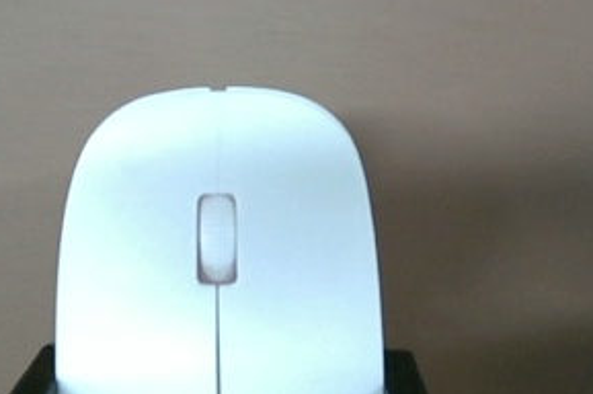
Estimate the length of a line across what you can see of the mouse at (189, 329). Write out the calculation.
True size ≈ 5.7 cm
Edges: (55, 331), (380, 327)
Apparent size = √((380 − 55)² + (331 − 327)²) = 325 px
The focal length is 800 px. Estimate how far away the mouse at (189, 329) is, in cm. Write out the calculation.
Distance from the camera = focal length × true size / apparent size = 800 × 5.7 / 325 = 14.0 cm
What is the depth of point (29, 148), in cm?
22.8
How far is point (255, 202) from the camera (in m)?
0.146
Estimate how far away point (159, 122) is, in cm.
15.2
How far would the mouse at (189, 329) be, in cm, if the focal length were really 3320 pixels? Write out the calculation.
Distance from the camera = focal length × true size / apparent size = 3320 × 5.7 / 325 = 58.2 cm
